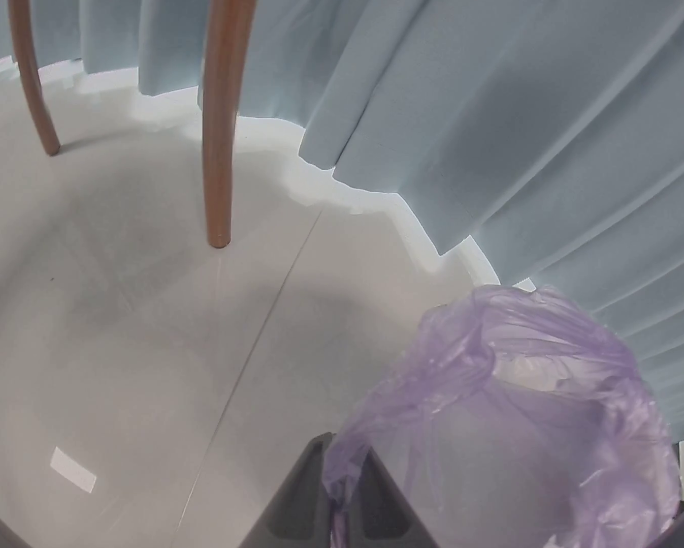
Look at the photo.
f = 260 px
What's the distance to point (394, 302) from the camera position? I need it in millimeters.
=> 375 mm
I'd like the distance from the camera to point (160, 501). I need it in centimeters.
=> 15.0 cm
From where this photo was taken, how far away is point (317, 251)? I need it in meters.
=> 0.364 m
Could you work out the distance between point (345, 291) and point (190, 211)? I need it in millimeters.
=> 232 mm
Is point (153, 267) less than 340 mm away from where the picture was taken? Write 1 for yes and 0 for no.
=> 1
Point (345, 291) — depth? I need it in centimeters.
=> 34.9 cm
